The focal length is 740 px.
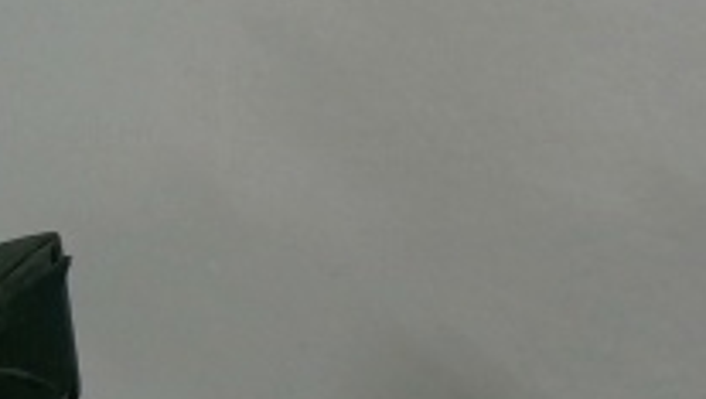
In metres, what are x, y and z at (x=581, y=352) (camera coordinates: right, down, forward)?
(0.046, 0.031, 0.146)

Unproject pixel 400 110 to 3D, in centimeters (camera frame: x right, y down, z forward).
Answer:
(1.1, -2.0, 16.9)

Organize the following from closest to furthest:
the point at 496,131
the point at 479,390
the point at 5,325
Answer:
the point at 5,325
the point at 479,390
the point at 496,131

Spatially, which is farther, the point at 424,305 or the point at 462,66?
the point at 462,66

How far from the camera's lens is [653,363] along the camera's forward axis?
0.14m

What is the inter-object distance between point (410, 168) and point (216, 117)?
45mm

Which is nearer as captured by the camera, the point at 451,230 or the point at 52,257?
the point at 52,257

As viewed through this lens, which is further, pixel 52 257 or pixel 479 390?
pixel 479 390

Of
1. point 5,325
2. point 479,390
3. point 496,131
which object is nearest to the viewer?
point 5,325

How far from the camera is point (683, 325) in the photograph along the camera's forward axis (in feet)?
0.48

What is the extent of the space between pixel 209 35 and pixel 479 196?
0.244ft

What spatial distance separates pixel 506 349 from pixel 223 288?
5.9 centimetres

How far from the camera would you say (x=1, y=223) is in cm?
15.8

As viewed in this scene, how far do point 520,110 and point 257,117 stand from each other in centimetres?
6.0

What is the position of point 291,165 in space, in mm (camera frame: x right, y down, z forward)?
(-13, -7, 164)

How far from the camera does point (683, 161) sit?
16.4cm

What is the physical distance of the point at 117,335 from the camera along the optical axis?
148 millimetres

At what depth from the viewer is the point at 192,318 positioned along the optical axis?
149 mm

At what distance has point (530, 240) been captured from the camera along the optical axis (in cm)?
15.6

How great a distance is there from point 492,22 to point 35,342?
0.13 metres

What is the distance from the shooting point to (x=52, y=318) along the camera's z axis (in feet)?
0.28

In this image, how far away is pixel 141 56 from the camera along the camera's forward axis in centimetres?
17.6
